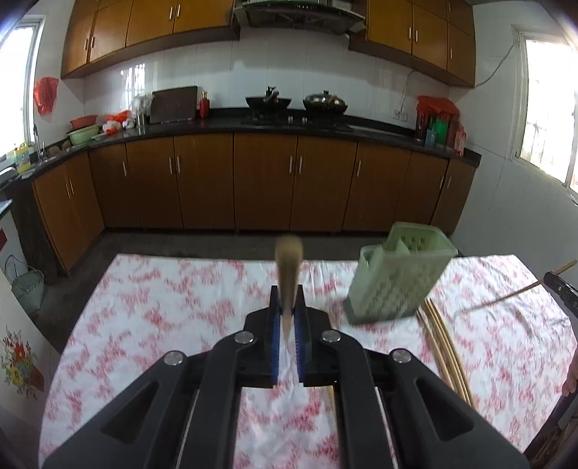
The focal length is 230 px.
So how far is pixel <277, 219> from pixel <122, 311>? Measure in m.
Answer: 1.33 m
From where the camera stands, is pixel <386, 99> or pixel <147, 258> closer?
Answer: Pixel <147, 258>
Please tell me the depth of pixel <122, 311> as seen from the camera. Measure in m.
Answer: 0.28 m
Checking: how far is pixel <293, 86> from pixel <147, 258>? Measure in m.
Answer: 1.76 m
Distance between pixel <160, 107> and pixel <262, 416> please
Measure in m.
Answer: 2.09 m
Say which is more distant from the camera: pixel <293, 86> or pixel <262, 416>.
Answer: Pixel <293, 86>
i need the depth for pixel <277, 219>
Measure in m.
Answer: 1.58 m
